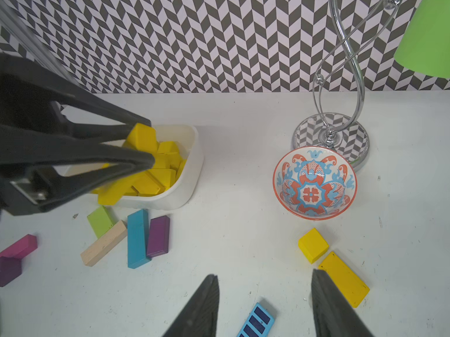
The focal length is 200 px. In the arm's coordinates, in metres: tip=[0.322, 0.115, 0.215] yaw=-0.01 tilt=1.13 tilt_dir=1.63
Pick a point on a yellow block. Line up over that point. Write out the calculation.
Yellow block: at (352, 287)
Spot straight below the gripper: (275, 314)
Gap right in the image ≈ 0.101 m
Gap up in the image ≈ 0.027 m
Image right, in the arm's axes = (cos(yaw), sin(yaw)) = (cos(-0.01), sin(-0.01)) = (1.000, -0.010)
Image up, in the arm's axes = (-sin(yaw), cos(yaw)) = (0.010, 1.000)
Move = gap right * image right + gap up * image up = 0.101 * (1.000, -0.010) + 0.027 * (0.010, 1.000) = (0.101, 0.026) m
New position = tip + move = (0.322, 0.115) + (0.101, 0.026) = (0.423, 0.141) m
Length of the move = sqrt(0.101^2 + 0.026^2) = 0.104 m
Lined up already (within 0.02 m)? 0.104 >= 0.02, so no
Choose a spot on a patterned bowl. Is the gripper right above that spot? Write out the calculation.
Patterned bowl: at (315, 181)
Spot straight below the gripper: (275, 314)
Gap right in the image ≈ 0.081 m
Gap up in the image ≈ 0.176 m
Image right, in the arm's axes = (cos(yaw), sin(yaw)) = (cos(-0.01), sin(-0.01)) = (1.000, -0.010)
Image up, in the arm's axes = (-sin(yaw), cos(yaw)) = (0.010, 1.000)
Move = gap right * image right + gap up * image up = 0.081 * (1.000, -0.010) + 0.176 * (0.010, 1.000) = (0.083, 0.175) m
New position = tip + move = (0.322, 0.115) + (0.083, 0.175) = (0.405, 0.290) m
Length of the move = sqrt(0.083^2 + 0.175^2) = 0.194 m
Lined up (within 0.02 m)? 0.194 >= 0.02, so no
